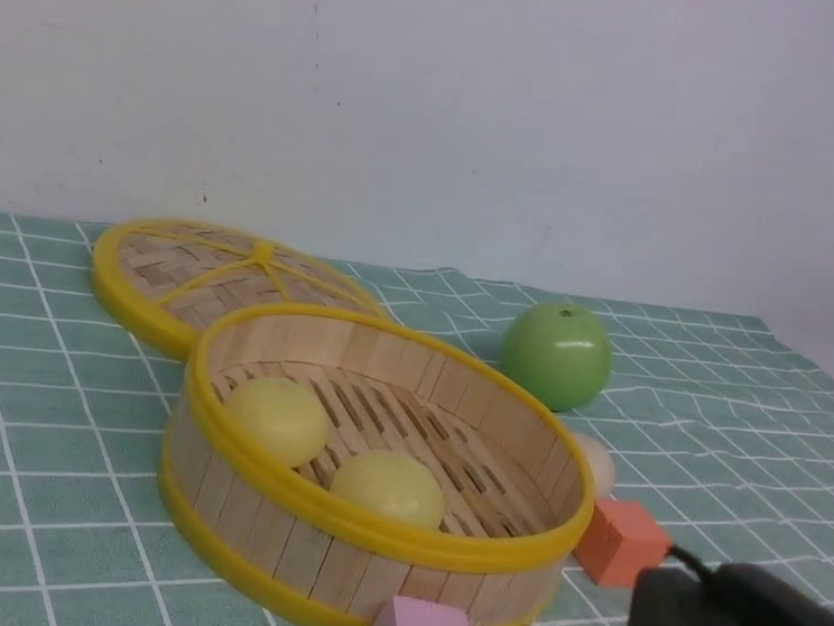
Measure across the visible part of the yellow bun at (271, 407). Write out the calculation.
Real size ~ 5.2 cm
Edge pixels: (244, 383), (322, 450)
Size in the image = sqrt((322 - 244)**2 + (450 - 383)**2) = 103 px
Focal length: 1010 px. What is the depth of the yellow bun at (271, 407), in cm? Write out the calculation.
Distance from the camera = focal length * real size / size in the image = 1010 * 5.2 / 103 = 51.0 cm
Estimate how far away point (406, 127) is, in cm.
83.9
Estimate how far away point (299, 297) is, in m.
0.73
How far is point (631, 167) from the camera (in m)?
0.96
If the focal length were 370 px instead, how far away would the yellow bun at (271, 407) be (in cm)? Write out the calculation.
Distance from the camera = focal length * real size / size in the image = 370 * 5.2 / 103 = 18.7 cm
